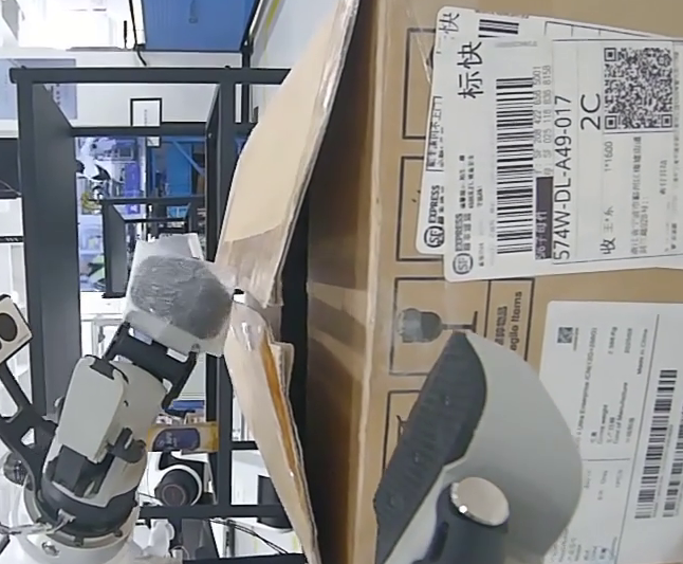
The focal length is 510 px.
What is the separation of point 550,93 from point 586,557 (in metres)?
0.166

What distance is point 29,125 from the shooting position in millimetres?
759

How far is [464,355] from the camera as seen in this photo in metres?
0.102

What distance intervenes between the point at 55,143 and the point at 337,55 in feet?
2.982

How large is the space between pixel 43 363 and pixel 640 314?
85.4cm

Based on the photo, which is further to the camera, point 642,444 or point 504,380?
point 642,444

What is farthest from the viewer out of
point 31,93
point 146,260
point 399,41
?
point 31,93

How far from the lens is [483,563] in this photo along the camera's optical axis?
0.077m

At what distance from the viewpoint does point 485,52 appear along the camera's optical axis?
0.588 ft

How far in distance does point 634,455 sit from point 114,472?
23.2 cm

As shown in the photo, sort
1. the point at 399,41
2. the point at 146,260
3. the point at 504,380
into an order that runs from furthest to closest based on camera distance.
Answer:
the point at 146,260, the point at 399,41, the point at 504,380

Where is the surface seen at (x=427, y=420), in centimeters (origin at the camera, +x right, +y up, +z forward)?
(1.5, -2.6, 10.0)

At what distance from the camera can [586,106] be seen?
0.627 ft

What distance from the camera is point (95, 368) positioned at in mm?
179

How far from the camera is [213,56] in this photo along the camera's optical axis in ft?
13.732

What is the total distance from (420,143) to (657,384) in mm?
123

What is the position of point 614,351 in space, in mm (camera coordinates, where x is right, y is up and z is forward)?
(93, -26, 203)

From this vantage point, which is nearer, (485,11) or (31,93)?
(485,11)

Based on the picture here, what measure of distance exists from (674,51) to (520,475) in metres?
0.176

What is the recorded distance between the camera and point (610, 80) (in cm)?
19.3

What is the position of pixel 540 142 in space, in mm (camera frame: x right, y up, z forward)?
(63, 44, 188)

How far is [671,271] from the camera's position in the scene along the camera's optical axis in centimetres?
20.6

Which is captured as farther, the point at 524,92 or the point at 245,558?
the point at 245,558
